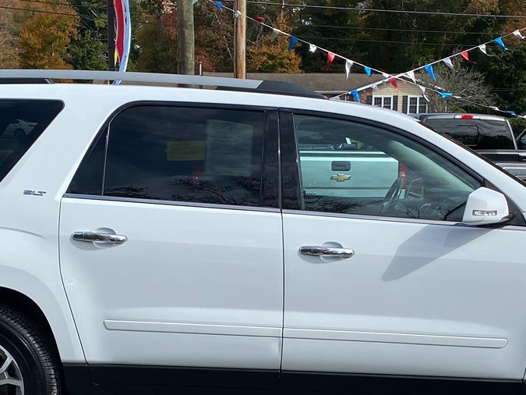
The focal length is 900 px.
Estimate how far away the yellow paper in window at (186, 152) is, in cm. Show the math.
Edge pixels: (166, 150), (206, 150)
Real size ≈ 19.5 cm
Size in the image = 206 − 166 = 40 px
Distance from the camera = focal length × real size / size in the image = 900 × 19.5 / 40 = 438.8 cm
